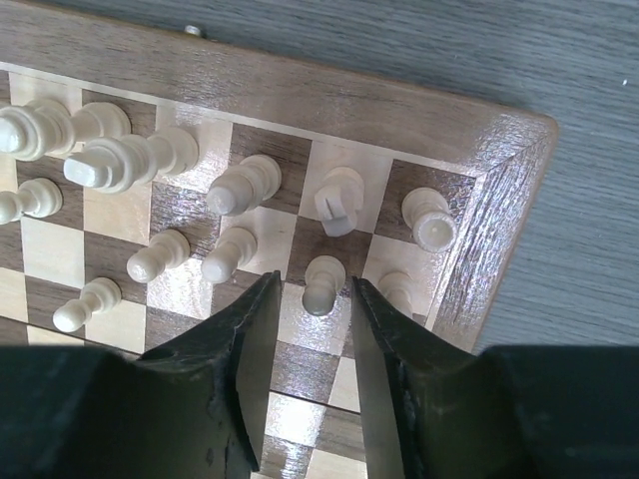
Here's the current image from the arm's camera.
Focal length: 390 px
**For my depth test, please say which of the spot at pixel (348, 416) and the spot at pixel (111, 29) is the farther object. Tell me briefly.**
Looks like the spot at pixel (348, 416).

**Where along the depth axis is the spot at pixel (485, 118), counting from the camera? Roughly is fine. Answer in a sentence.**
I'd estimate 134 mm.

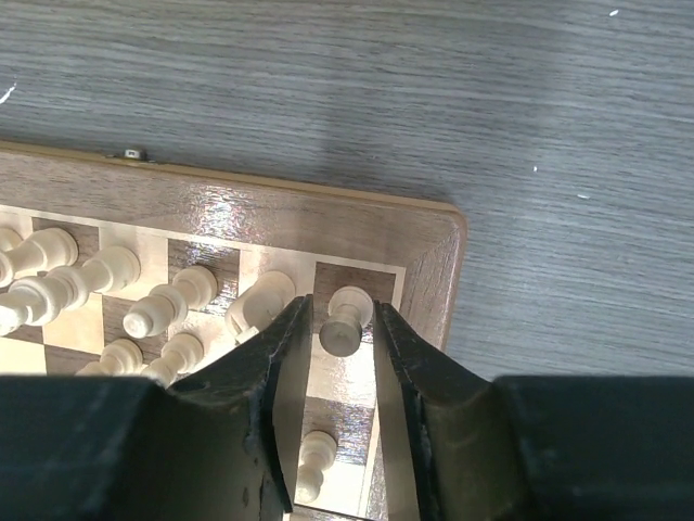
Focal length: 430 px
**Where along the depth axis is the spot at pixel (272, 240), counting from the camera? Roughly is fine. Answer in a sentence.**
I'd estimate 163 mm.

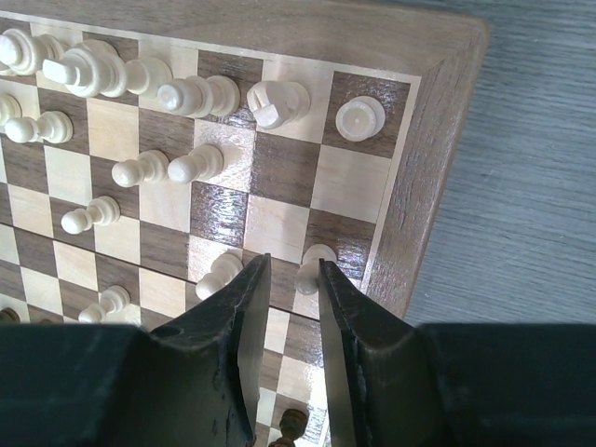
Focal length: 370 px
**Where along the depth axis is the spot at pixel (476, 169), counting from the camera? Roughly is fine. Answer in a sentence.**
I'd estimate 167 mm.

